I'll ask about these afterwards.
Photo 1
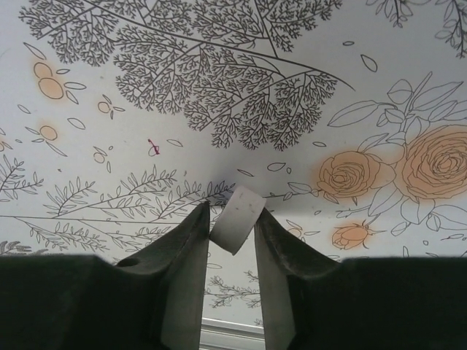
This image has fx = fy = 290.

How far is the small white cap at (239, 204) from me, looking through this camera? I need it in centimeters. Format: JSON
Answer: {"answer_cm": 13.0}
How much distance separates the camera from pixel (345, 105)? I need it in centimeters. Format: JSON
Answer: {"answer_cm": 11.8}
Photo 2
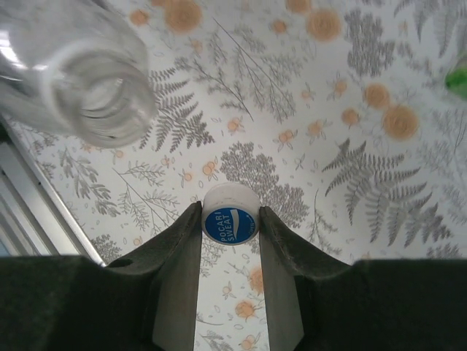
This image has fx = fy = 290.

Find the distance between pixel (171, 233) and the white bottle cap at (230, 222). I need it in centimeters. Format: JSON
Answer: {"answer_cm": 4.1}
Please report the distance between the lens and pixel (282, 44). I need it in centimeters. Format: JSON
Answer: {"answer_cm": 34.5}
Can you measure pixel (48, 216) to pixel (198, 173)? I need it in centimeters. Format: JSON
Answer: {"answer_cm": 19.1}
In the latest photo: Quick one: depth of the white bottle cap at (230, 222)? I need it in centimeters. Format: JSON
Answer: {"answer_cm": 13.7}
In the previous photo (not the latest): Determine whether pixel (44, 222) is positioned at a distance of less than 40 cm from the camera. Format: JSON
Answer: {"answer": true}
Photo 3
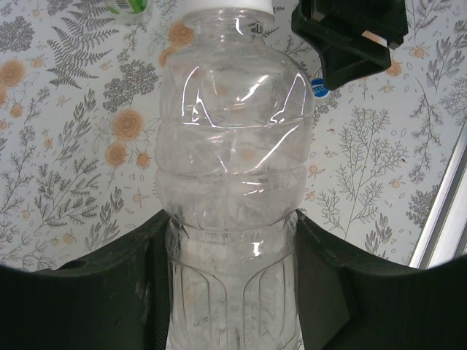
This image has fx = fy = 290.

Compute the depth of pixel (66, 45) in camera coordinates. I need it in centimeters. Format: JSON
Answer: {"answer_cm": 40.2}
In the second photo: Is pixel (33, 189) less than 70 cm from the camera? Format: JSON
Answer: {"answer": true}
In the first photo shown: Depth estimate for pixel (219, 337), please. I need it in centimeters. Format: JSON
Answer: {"answer_cm": 22.8}
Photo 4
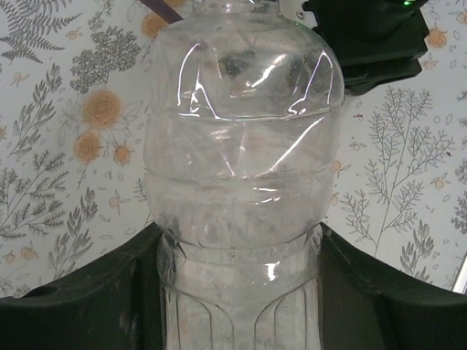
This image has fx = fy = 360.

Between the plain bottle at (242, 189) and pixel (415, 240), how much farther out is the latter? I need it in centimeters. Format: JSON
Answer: {"answer_cm": 22.6}
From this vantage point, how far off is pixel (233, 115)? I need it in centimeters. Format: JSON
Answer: {"answer_cm": 9.6}
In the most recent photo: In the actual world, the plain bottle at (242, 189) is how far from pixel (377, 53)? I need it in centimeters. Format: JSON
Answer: {"answer_cm": 19.1}
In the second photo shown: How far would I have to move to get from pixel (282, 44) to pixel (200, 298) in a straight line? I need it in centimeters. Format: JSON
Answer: {"answer_cm": 31.4}
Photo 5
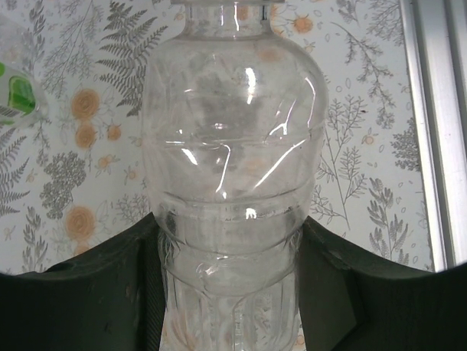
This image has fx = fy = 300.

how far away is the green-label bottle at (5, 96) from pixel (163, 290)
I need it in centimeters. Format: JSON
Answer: {"answer_cm": 32.4}
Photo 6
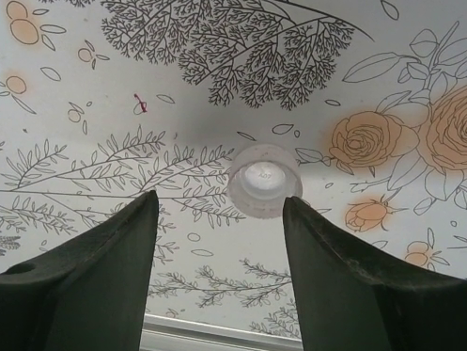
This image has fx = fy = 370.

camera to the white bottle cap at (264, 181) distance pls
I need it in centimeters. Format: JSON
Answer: {"answer_cm": 16.7}
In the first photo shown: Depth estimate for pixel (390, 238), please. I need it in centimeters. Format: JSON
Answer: {"answer_cm": 15.3}
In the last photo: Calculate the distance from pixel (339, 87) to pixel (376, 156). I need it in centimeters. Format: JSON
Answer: {"answer_cm": 3.6}
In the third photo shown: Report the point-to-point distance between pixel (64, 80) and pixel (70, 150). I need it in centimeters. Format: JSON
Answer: {"answer_cm": 10.0}
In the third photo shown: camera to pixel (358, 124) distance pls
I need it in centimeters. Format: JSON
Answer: {"answer_cm": 34.8}
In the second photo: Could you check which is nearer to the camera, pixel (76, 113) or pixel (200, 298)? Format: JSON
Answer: {"answer": "pixel (76, 113)"}
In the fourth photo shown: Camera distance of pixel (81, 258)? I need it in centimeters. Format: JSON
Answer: {"answer_cm": 35.0}
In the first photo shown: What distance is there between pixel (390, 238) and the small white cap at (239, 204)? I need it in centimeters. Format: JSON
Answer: {"answer_cm": 8.7}
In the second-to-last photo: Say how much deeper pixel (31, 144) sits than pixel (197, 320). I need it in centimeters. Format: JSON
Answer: {"answer_cm": 27.9}
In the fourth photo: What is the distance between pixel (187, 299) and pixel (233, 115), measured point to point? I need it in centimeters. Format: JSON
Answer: {"answer_cm": 5.7}
